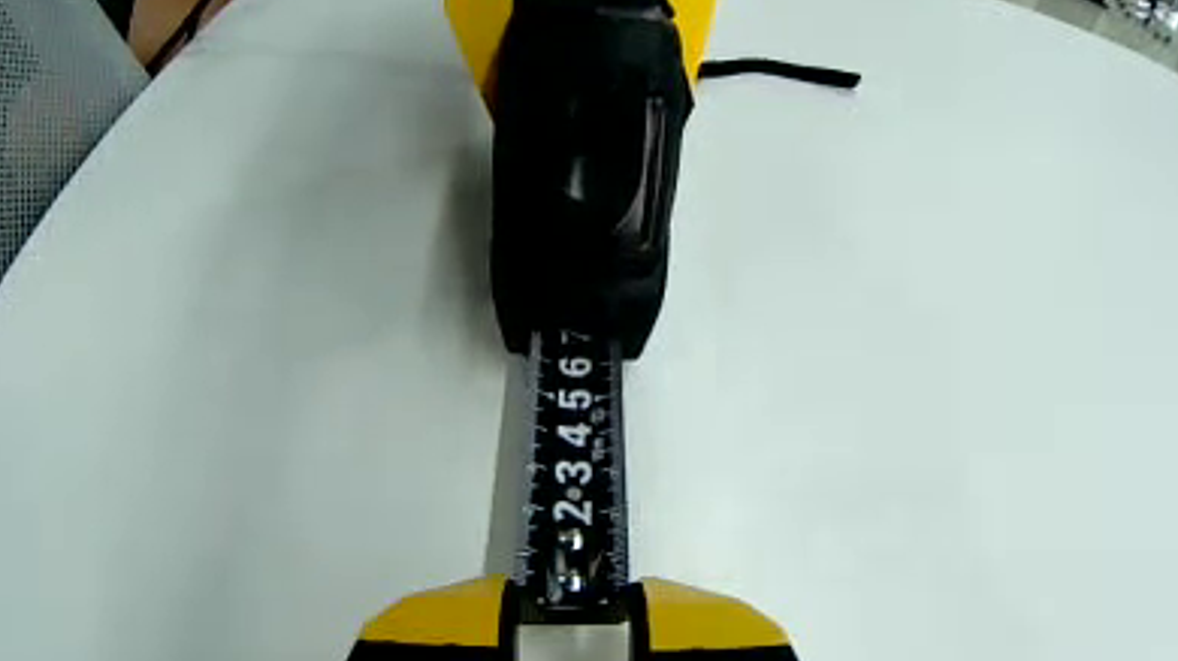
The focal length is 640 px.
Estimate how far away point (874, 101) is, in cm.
29.1
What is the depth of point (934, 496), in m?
0.15
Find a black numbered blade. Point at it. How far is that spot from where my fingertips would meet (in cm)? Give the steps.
Where the fingertips would meet: at (600, 575), depth ≈ 12.5 cm
Black numbered blade: at (575, 562), depth ≈ 12.0 cm
Forward = object depth - fingertip depth = 12.0 - 12.5 = -0.5 cm
Right of the fingertips ≈ -0.5 cm
Down from the fingertips ≈ -0.6 cm
Total distance = √(forward² + right² + down²) = √((-0.5)² + (-0.5)² + (-0.6)²) = 0.9 cm
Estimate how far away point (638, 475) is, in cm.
15.5
